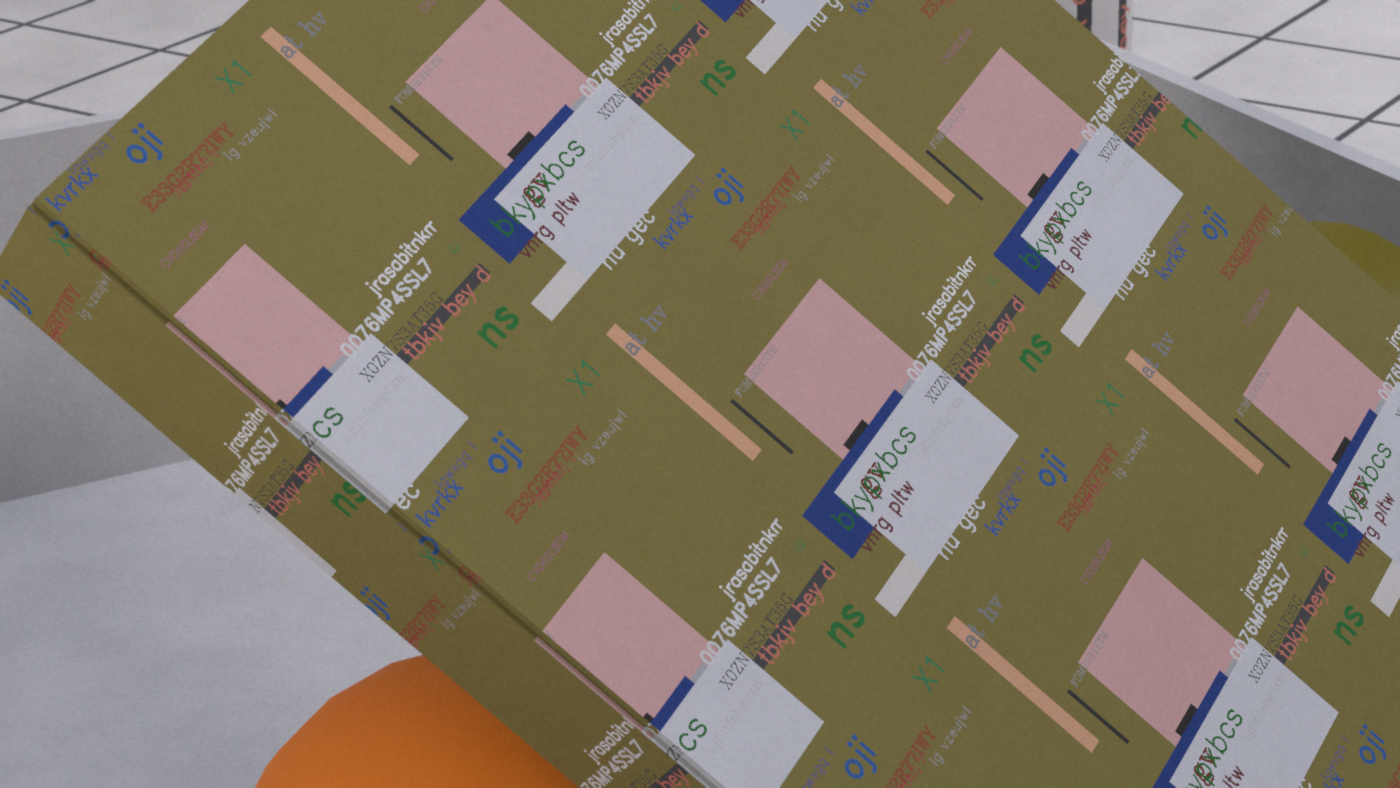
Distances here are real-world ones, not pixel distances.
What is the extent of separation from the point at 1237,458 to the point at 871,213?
0.058 metres

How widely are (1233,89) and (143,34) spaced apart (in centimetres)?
30.8

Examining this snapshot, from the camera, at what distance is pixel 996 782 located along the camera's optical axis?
37.9 centimetres

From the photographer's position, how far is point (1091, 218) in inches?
16.91

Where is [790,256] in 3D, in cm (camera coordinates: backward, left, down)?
(-40.2, -1.1, -1.7)

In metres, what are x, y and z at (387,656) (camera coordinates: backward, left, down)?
(-0.557, 0.054, 0.045)

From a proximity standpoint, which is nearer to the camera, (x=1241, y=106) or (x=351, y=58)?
(x=351, y=58)

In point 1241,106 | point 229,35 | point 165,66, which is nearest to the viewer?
point 229,35

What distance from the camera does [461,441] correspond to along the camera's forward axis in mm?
367

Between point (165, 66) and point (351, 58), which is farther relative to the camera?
point (165, 66)

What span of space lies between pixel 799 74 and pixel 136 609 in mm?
211

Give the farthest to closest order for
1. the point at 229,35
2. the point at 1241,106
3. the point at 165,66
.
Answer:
the point at 165,66 → the point at 1241,106 → the point at 229,35

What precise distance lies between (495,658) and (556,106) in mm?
72

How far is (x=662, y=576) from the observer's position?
1.216 ft

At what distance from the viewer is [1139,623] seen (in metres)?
0.400

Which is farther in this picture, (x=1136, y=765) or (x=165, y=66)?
(x=165, y=66)

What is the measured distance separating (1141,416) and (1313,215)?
173 millimetres

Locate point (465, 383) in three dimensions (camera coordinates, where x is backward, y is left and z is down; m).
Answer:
(-0.371, 0.027, -0.001)

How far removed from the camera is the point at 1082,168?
0.433 metres

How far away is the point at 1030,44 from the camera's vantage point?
17.32 inches

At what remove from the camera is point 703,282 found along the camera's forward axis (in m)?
0.394

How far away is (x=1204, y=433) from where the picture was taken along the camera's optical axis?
421 millimetres
